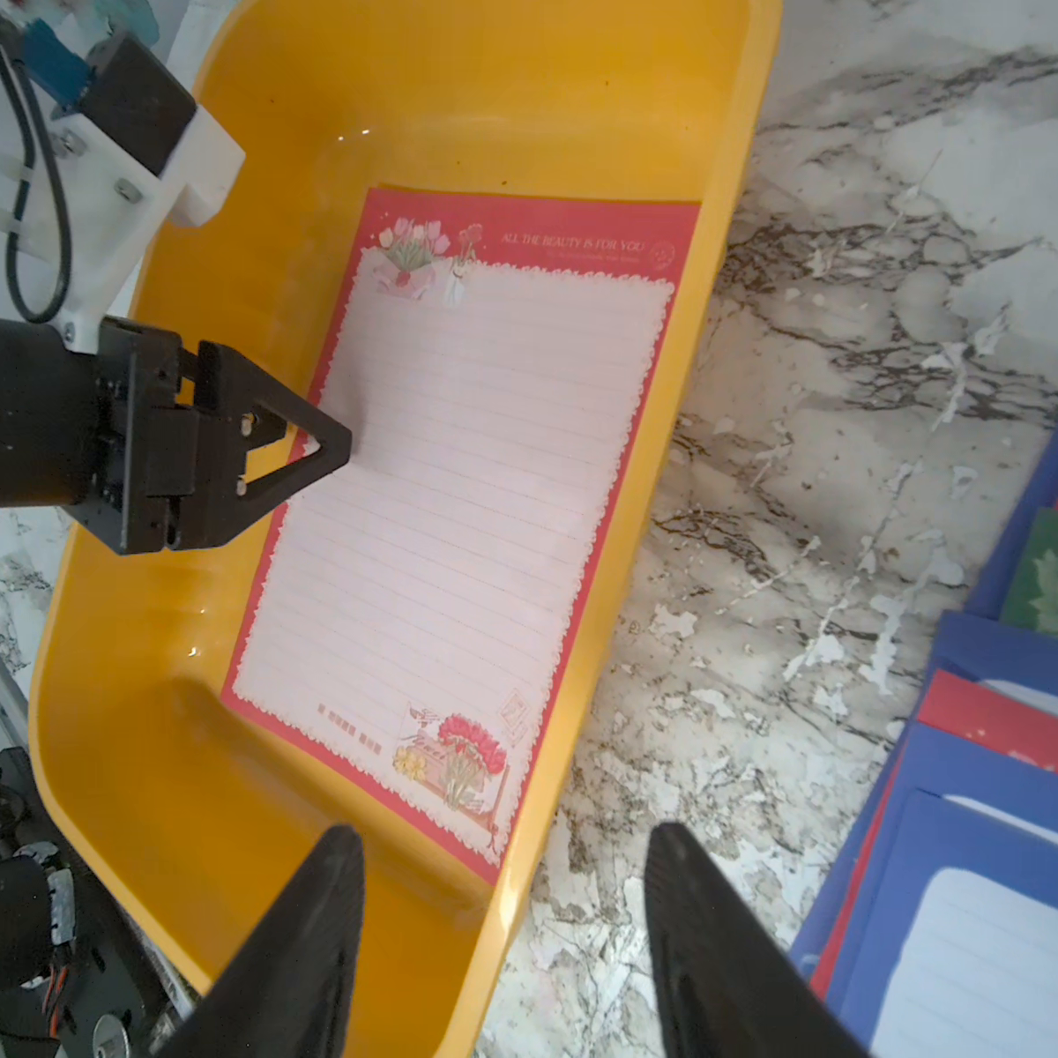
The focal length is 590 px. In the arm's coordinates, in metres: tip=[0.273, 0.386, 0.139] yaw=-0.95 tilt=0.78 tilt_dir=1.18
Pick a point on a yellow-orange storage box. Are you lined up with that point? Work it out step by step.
Yellow-orange storage box: pixel (462, 91)
Where the gripper would land, going straight down: (660, 743)
Gap right in the picture: about -0.068 m
Gap up in the picture: about 0.250 m
Picture right, in the arm's axes = (cos(yaw), sin(yaw)) = (cos(-0.95), sin(-0.95)) = (0.582, -0.813)
Picture up, in the arm's axes = (-sin(yaw), cos(yaw)) = (0.813, 0.582)
Move = gap right * picture right + gap up * picture up = -0.068 * (0.582, -0.813) + 0.250 * (0.813, 0.582) = (0.164, 0.201) m
Target = tip + move = (0.273, 0.386) + (0.164, 0.201) = (0.437, 0.587) m
Length of the move = sqrt(0.164^2 + 0.201^2) = 0.259 m
Lined up (within 0.02 m)? 0.259 >= 0.02, so no
